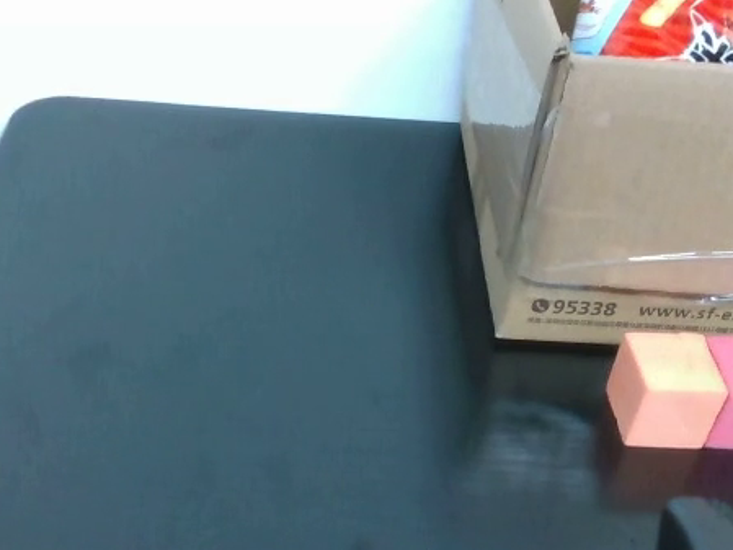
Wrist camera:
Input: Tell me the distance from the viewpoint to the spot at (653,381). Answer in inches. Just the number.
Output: 16
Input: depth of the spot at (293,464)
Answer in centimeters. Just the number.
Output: 41
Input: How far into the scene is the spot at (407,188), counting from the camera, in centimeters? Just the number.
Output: 59
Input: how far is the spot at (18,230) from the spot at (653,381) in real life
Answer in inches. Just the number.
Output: 13
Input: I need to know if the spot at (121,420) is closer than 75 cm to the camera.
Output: yes
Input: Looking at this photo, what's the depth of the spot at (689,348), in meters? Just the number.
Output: 0.43
